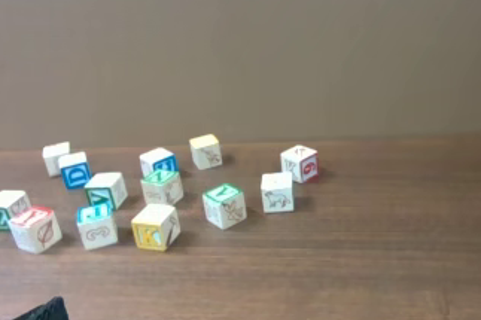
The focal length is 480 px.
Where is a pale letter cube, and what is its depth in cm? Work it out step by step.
Position in the image: (225, 207)
Opposite edges: (205, 214), (243, 198)
Apparent span = sqrt((243 - 205)**2 + (214 - 198)**2) = 41 px
True span ~ 4.1 cm
Distance = focal length * true span / apparent span = 480 * 4.1 / 41 = 48.0 cm
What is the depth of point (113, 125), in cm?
67.0
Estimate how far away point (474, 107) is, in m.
0.618
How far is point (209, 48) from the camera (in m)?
0.612
